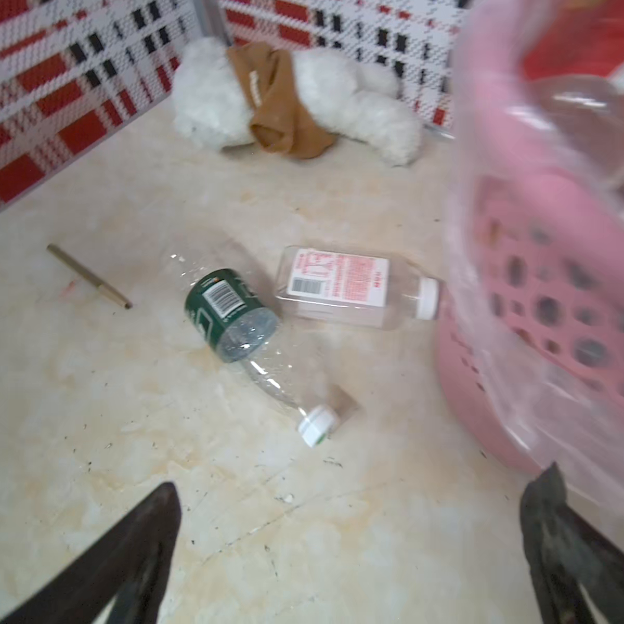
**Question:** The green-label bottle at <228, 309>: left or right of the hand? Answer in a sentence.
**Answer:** In the photo, the green-label bottle at <228, 309> is found to the left of the gripper.

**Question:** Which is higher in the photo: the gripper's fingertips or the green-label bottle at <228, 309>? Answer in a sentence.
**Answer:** In the photo, the green-label bottle at <228, 309> appears higher than the gripper's fingertips.

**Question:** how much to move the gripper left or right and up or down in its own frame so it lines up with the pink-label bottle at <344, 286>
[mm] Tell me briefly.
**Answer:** The gripper should go 2 millimetres left and 43 millimetres down.

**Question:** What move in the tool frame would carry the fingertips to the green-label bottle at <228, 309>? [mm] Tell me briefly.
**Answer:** Move 102 millimetres left, 48 millimetres down and 206 millimetres forward.

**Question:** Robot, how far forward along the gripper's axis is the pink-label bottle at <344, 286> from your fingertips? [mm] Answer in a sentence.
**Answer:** The fingertips would draw level with the pink-label bottle at <344, 286> after a forward move of 242 millimetres.

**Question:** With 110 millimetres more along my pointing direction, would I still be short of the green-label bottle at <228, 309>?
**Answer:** Yes

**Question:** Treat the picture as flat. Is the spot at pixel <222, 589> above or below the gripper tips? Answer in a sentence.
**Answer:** The spot at pixel <222, 589> appears below the gripper tips in the picture.

